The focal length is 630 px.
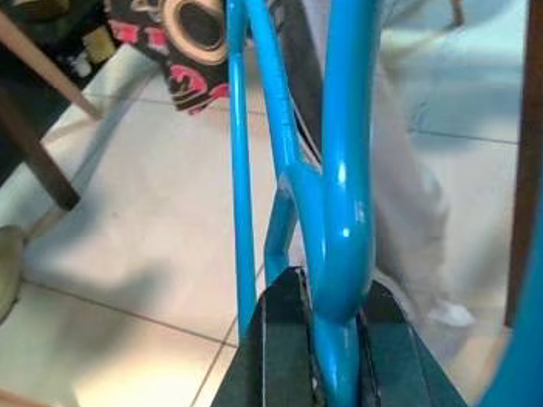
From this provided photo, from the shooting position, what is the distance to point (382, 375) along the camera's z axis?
0.072 meters

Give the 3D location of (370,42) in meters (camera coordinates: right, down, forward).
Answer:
(0.012, -0.020, 0.075)

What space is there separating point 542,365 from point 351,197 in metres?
0.032

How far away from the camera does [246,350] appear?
0.079 meters

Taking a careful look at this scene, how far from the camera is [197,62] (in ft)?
2.261

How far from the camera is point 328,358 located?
74 millimetres

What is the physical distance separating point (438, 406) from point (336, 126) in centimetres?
3.4

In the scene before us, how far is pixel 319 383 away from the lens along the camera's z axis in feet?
0.241

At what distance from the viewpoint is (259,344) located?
0.258ft

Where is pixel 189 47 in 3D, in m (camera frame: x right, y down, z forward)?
(-0.090, -0.172, 0.682)

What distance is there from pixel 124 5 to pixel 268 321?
2.268 ft

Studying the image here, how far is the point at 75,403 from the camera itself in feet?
3.335

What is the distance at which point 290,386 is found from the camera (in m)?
0.072

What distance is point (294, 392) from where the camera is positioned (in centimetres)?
7.1

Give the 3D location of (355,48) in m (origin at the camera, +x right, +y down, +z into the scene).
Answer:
(0.010, -0.018, 0.073)
